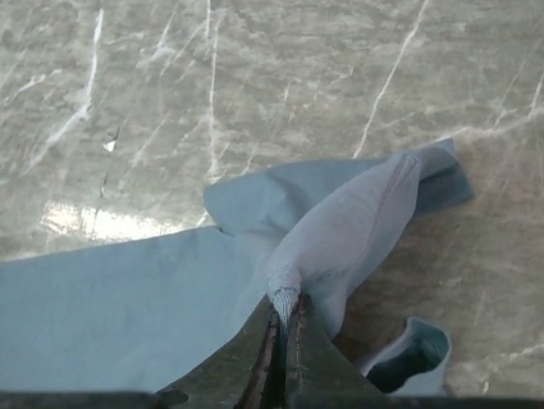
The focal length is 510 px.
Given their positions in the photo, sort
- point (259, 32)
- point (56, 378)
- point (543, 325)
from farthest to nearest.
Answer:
1. point (259, 32)
2. point (56, 378)
3. point (543, 325)

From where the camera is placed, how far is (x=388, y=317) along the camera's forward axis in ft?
1.264

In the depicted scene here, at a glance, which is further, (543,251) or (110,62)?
(110,62)

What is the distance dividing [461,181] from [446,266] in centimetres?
6.9

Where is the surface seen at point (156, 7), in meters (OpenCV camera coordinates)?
(-0.101, -0.174, 0.465)

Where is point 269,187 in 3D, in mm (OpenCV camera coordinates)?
(-2, -13, 409)

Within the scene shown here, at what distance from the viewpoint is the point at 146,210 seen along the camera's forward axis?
1.403ft

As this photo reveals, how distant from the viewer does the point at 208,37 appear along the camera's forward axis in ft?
1.487

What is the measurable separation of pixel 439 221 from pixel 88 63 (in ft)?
1.086

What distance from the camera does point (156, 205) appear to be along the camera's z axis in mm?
428

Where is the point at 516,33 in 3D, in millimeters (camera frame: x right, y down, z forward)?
(206, -143, 420)

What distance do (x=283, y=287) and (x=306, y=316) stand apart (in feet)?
0.091

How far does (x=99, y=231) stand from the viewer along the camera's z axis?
429 millimetres

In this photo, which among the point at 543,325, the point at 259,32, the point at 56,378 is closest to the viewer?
the point at 543,325

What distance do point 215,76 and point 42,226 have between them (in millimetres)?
194

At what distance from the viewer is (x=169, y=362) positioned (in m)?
0.399

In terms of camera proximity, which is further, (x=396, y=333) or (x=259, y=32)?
(x=259, y=32)

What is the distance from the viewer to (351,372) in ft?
0.278

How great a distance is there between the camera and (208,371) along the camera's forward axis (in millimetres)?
87

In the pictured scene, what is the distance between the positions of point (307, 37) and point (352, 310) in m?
0.234

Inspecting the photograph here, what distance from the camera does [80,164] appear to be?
1.454ft

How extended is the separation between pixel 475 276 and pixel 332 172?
14.1 centimetres
